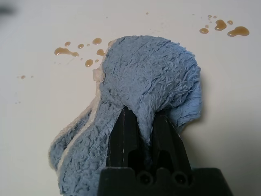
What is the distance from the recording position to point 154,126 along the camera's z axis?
0.307 feet

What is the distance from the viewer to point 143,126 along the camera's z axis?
94 mm

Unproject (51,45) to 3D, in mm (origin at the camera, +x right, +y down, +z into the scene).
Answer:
(-106, -73, 220)

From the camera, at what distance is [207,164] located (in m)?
0.12

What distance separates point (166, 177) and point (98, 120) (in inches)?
2.51

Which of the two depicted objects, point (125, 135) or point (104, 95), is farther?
point (104, 95)

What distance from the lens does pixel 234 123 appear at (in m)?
0.13

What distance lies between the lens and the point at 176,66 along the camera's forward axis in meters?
0.11

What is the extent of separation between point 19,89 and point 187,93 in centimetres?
19.8

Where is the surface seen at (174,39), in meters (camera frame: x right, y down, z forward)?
(0.051, -0.066, 0.178)

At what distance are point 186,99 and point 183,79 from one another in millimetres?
17

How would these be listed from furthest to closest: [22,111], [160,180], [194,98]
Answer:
[22,111] > [194,98] > [160,180]

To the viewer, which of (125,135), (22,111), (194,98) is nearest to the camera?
(125,135)

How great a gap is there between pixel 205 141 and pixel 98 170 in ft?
0.29

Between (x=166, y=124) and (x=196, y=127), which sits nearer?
(x=166, y=124)

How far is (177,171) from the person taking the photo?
0.215ft

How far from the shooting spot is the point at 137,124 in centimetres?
9.4

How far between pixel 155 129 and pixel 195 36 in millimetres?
131

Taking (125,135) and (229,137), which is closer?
(125,135)

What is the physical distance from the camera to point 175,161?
0.236ft

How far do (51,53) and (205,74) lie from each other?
0.628 ft

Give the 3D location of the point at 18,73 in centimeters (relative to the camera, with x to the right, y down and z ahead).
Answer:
(-14.6, -3.3, 21.1)

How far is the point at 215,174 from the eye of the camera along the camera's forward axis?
0.207ft
